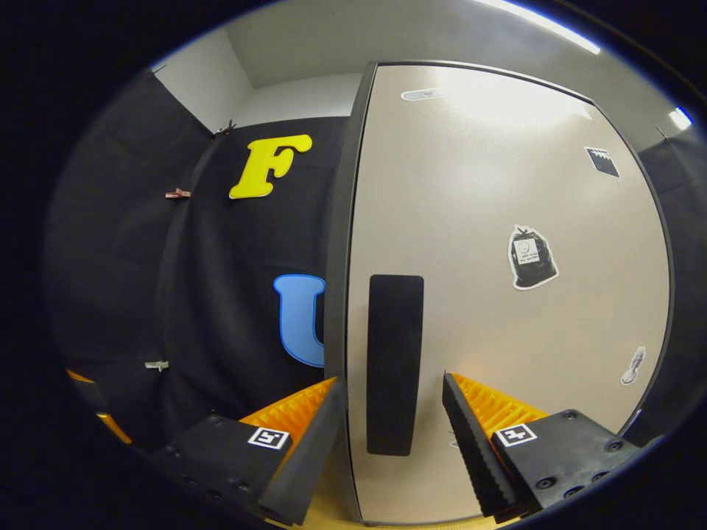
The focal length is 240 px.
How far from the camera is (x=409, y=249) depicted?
0.522 feet

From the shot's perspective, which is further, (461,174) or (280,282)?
(280,282)

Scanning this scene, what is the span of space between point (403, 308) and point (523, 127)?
228 millimetres

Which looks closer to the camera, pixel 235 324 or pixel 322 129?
pixel 235 324

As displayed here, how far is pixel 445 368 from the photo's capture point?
0.14 m

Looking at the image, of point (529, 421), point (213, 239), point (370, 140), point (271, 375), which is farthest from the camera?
point (213, 239)

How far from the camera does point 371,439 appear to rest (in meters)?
0.12

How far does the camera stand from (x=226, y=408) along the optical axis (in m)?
0.56

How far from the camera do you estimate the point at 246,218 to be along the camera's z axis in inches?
27.48

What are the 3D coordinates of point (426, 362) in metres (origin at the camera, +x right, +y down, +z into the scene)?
(0.047, 0.075, 0.140)

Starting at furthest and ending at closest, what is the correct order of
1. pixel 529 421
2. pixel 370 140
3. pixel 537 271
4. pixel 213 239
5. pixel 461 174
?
pixel 213 239 → pixel 370 140 → pixel 461 174 → pixel 537 271 → pixel 529 421

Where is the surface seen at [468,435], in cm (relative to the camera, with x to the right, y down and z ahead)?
(4.3, 8.0, 6.4)

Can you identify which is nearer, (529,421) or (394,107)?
(529,421)

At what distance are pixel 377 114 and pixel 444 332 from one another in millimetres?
232

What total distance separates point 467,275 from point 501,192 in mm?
81

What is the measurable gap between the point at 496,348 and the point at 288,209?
686 mm

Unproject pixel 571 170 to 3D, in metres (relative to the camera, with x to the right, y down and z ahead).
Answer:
(0.192, -0.103, 0.128)

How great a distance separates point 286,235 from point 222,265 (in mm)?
242

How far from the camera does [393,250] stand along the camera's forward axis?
162 mm

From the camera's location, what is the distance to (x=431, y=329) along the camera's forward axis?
144mm

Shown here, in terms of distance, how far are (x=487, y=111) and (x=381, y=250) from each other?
199 mm

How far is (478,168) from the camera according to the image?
0.508ft

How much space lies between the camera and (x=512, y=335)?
0.419 ft
